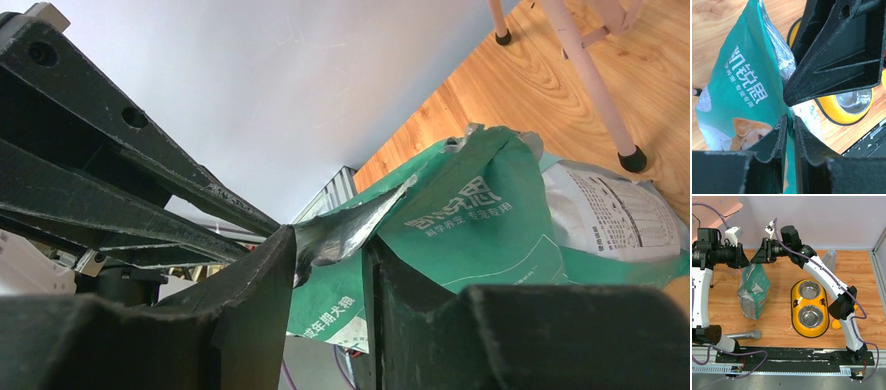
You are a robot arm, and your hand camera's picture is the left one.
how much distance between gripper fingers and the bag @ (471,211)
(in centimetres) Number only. 6.2
